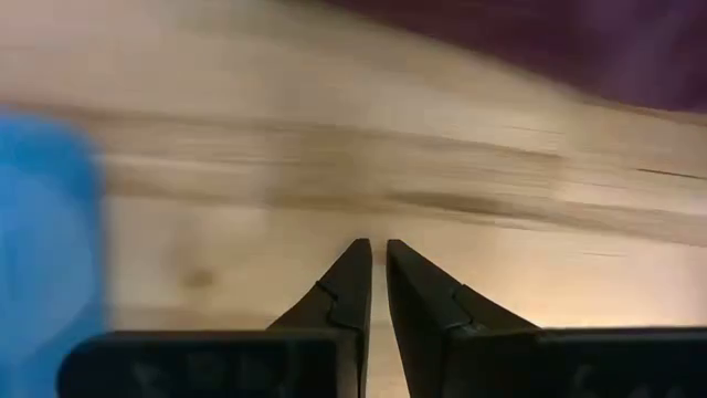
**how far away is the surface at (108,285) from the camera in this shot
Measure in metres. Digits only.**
0.116

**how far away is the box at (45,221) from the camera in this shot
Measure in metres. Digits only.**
0.113

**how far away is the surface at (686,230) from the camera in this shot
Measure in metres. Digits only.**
0.133

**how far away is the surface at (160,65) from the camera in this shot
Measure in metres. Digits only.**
0.113

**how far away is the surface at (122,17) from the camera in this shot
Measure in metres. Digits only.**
0.108

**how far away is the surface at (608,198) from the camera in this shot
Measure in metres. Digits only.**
0.128

